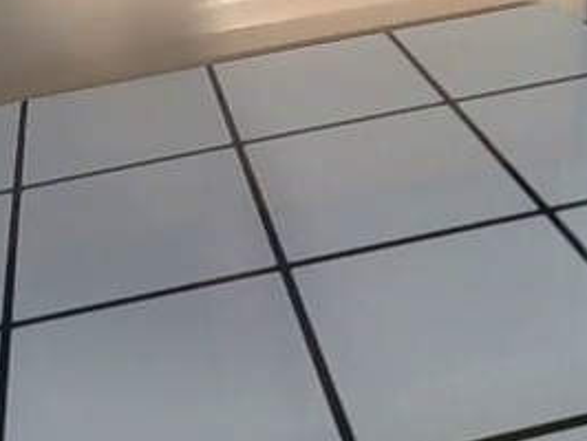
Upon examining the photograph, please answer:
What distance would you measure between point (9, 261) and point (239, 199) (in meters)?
0.094

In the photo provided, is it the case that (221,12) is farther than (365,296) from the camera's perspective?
Yes

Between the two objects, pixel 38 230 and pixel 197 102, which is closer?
pixel 38 230

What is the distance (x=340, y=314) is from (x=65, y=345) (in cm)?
9.3

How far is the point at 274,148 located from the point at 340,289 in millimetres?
109

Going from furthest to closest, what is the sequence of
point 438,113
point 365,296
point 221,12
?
point 221,12 > point 438,113 > point 365,296

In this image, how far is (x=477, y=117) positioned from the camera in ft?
1.296

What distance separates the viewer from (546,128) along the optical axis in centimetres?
37.9

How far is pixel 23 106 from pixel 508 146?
250 mm

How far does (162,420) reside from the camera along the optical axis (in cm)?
25.4

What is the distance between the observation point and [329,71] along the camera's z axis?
45.4 centimetres

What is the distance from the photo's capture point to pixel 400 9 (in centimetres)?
50.6

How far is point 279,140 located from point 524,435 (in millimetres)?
199

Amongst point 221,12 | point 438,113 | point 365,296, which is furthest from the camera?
point 221,12

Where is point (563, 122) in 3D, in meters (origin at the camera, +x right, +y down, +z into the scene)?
(0.116, -0.042, 0.383)

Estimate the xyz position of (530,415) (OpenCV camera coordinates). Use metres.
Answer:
(0.066, 0.055, 0.241)

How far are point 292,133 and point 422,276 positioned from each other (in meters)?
0.124

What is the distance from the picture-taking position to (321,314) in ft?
0.949

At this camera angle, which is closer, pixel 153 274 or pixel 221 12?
pixel 153 274

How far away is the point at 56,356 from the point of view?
283 mm

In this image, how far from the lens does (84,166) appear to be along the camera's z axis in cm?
39.5

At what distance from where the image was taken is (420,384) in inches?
10.08

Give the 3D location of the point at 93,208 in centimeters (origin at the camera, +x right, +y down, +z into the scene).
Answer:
(-8.3, -0.5, 36.2)
